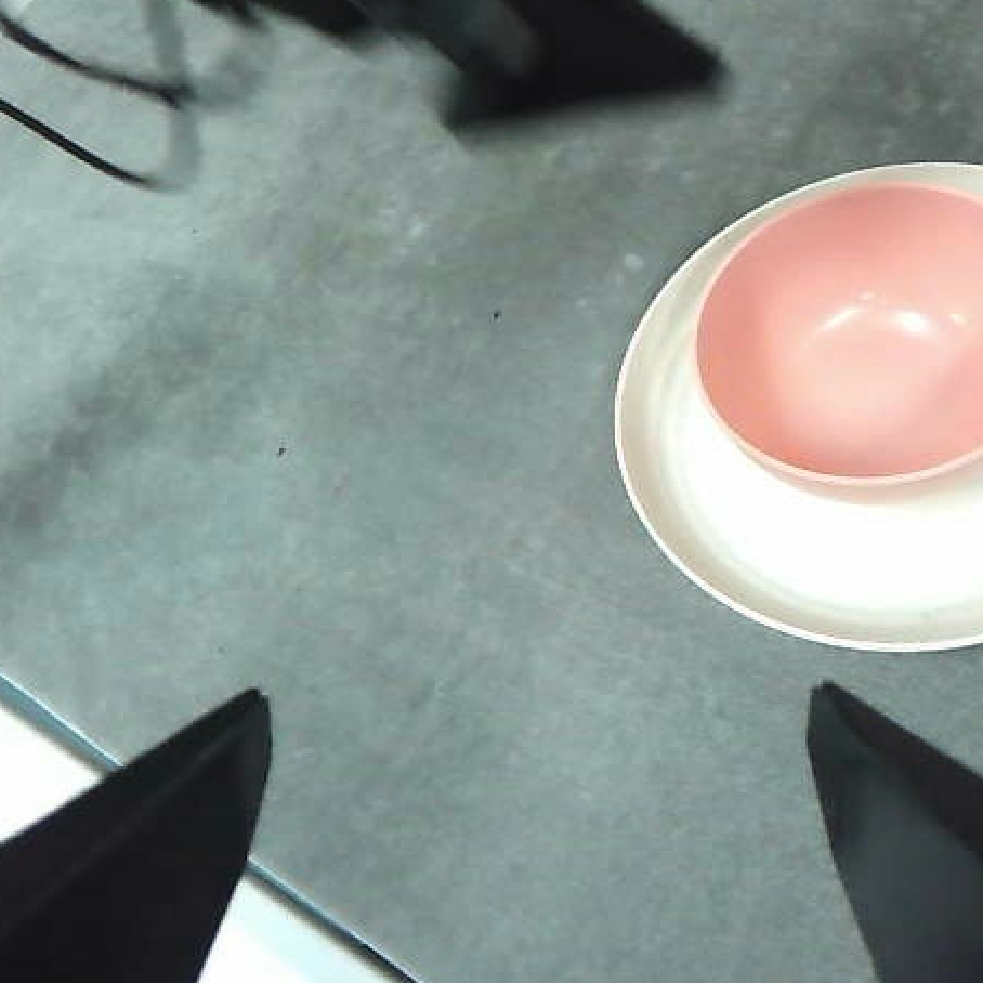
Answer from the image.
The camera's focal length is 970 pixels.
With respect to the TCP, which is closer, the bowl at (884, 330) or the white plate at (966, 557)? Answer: white plate
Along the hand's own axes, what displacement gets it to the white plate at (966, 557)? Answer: 0.146 m right; 0.073 m down; 0.199 m forward
